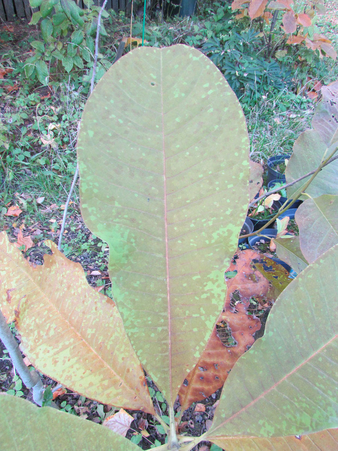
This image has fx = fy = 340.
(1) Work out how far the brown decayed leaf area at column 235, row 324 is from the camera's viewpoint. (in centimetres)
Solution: Approximately 59.4cm.
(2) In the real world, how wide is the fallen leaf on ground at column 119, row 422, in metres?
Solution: It's about 0.060m across.
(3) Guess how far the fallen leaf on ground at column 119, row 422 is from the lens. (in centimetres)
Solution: Roughly 83.3cm.
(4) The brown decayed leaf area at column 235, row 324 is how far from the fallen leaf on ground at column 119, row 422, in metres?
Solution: The distance is about 0.453m.
